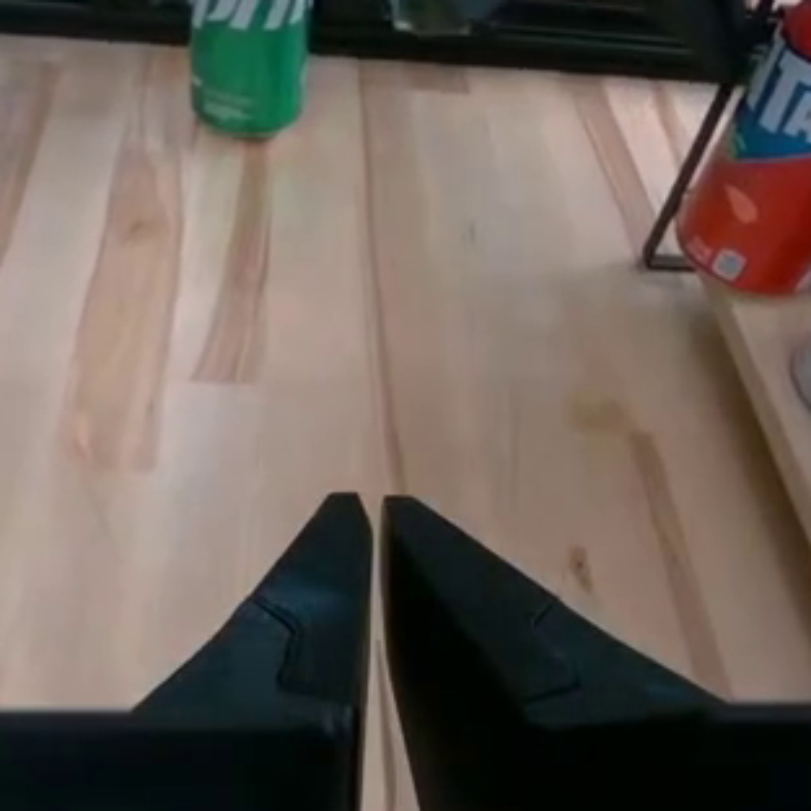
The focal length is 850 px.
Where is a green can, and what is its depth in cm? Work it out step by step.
Position in the image: (268, 99)
Endpoints: (190, 36), (307, 36)
Apparent size = 307 − 190 = 117 px
True size ≈ 6.2 cm
Depth = focal length × true size ÷ apparent size = 850 × 6.2 ÷ 117 = 45.0 cm
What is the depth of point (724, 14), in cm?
30.3
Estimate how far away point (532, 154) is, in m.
0.51
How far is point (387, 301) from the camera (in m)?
0.42
